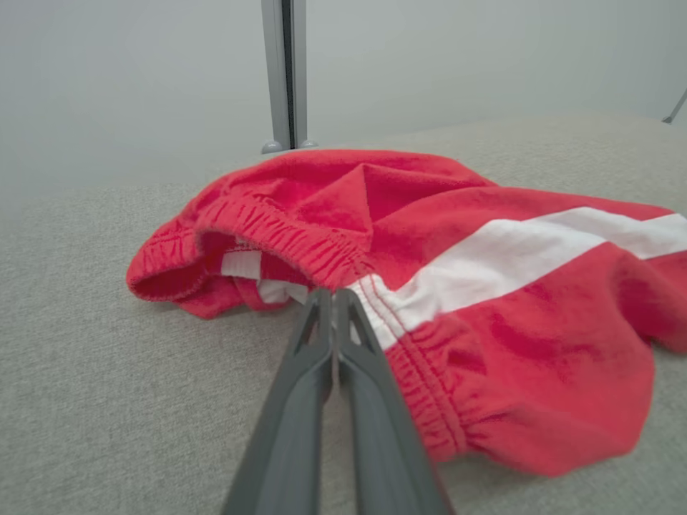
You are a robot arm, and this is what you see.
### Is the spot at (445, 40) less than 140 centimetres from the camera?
yes

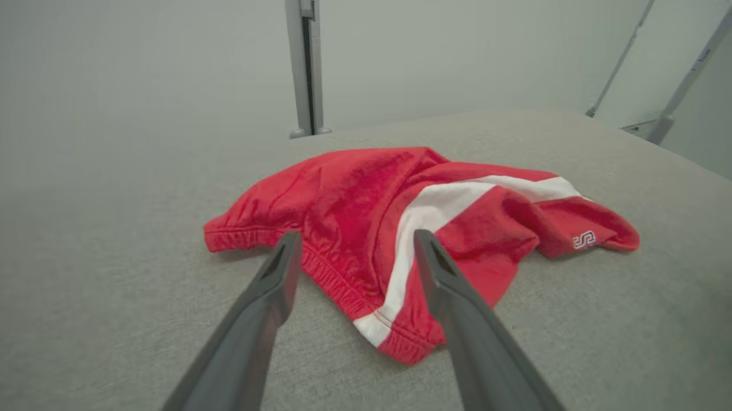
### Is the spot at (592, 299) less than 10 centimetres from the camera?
no

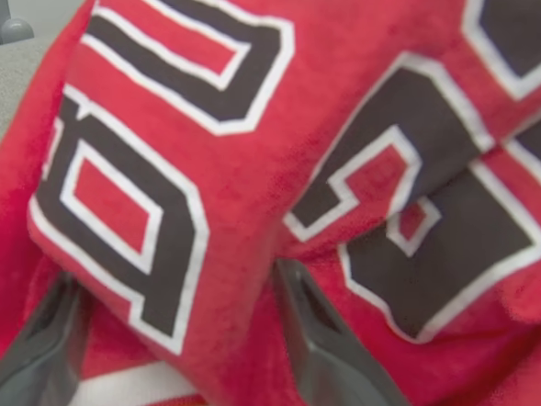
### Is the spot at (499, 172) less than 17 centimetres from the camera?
yes

